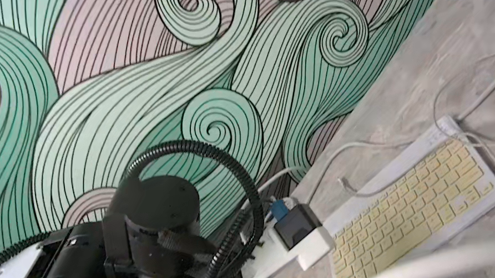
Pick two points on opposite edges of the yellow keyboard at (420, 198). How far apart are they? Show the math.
Physical span ≈ 24.0 cm
Endpoints: (332, 266), (479, 155)
Span in pixels = √((479 - 332)² + (266 - 155)²) = 184 px
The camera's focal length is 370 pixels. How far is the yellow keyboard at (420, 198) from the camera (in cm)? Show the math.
Distance = focal length · physical span / span in pixels = 370 · 24.0 / 184 = 48.3 cm
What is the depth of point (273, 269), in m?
0.320
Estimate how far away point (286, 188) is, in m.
0.806
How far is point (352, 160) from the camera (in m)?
0.644
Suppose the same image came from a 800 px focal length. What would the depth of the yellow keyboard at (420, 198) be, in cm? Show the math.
Distance = focal length · physical span / span in pixels = 800 · 24.0 / 184 = 104.3 cm
